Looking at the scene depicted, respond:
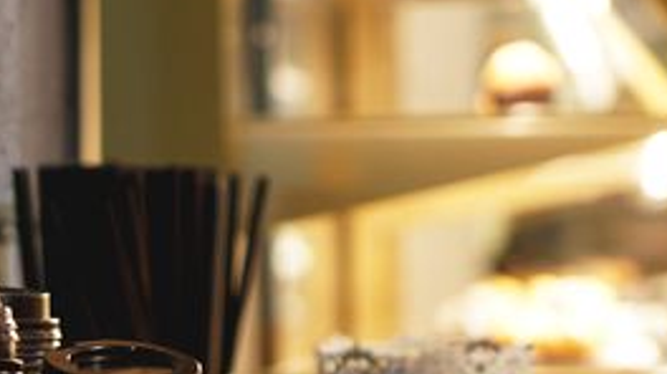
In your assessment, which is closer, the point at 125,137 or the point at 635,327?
the point at 125,137

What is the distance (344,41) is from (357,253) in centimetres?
70

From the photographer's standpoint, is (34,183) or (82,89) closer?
(34,183)

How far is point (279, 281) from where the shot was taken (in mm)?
4066

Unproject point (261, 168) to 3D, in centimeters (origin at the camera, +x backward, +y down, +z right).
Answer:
(-223, -2, -8)

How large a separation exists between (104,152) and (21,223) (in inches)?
26.8

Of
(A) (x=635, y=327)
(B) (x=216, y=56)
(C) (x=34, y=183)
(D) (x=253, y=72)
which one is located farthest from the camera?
(D) (x=253, y=72)

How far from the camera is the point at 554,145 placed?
217 centimetres

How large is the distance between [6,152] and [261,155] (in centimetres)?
62

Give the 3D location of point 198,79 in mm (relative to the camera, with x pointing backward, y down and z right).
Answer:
(-2152, -121, -153)

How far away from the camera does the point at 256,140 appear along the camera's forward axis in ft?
7.37

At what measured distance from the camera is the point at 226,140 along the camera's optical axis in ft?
7.09

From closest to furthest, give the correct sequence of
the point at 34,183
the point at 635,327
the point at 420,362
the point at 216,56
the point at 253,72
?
the point at 420,362 < the point at 34,183 < the point at 216,56 < the point at 635,327 < the point at 253,72

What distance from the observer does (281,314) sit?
416cm

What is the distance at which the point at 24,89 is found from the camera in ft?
6.38

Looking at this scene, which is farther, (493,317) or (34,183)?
(493,317)

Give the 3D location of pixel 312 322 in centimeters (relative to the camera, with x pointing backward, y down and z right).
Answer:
(-428, 30, -5)

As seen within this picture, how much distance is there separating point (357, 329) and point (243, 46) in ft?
2.65

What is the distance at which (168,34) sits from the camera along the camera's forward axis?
84.6 inches

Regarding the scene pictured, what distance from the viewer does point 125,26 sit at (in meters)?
2.16

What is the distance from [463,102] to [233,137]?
9.55 feet

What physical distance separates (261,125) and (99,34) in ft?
0.76

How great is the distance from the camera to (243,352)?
9.60 feet
